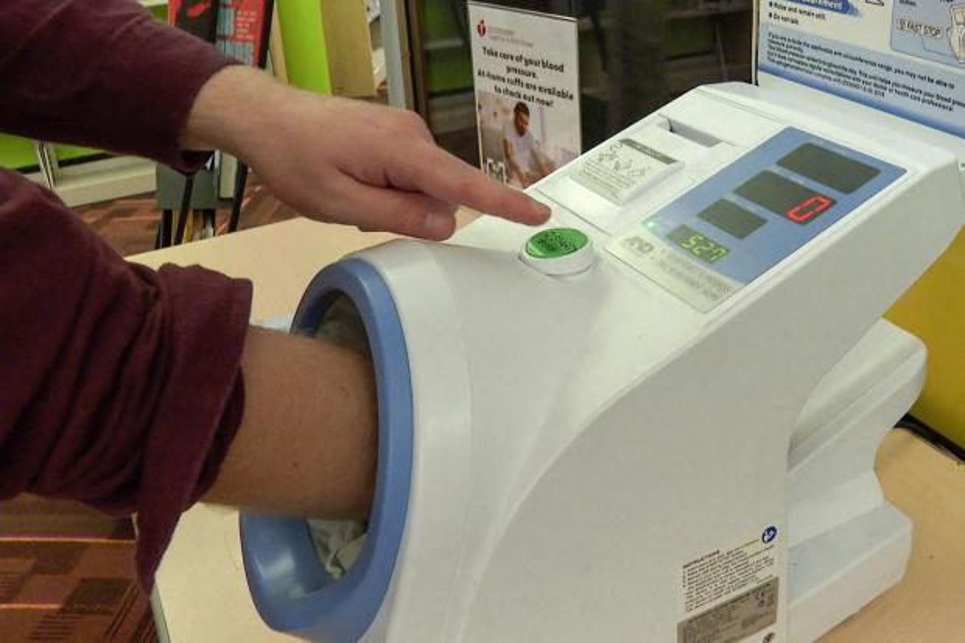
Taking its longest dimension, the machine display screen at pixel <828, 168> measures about 5.8 cm.
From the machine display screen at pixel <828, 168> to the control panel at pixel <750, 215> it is 6.3 cm.
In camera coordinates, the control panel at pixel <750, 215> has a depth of 90.3 cm.
